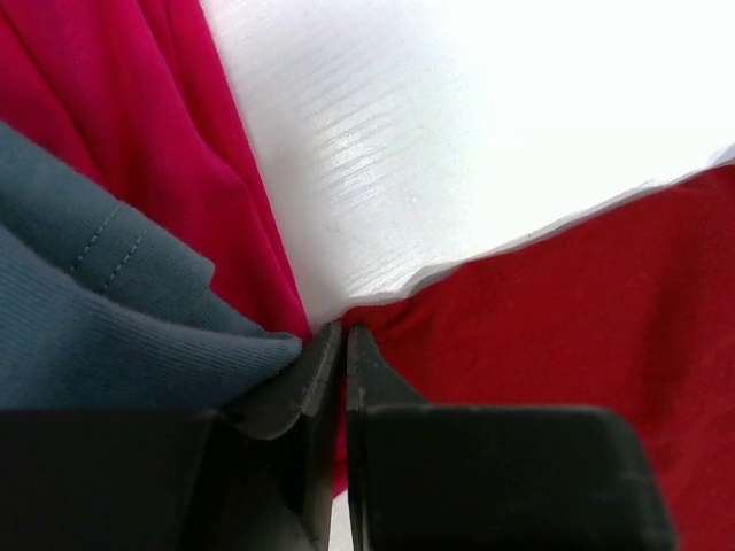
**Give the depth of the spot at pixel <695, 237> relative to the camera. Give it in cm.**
15.9 centimetres

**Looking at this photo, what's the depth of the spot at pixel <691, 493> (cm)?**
19.3 centimetres

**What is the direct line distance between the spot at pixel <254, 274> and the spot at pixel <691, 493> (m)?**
0.208 metres

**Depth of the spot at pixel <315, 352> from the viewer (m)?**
0.113 metres

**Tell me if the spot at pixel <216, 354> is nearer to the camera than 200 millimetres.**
yep

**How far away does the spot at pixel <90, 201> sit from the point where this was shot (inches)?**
3.1 inches

